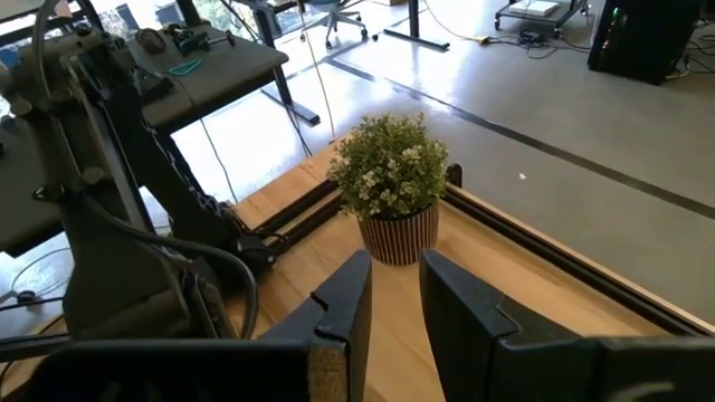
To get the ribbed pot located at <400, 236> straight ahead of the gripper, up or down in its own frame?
Go down.

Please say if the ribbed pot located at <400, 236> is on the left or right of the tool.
I'm going with right.

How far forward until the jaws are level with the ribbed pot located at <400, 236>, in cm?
I'd say 39cm.

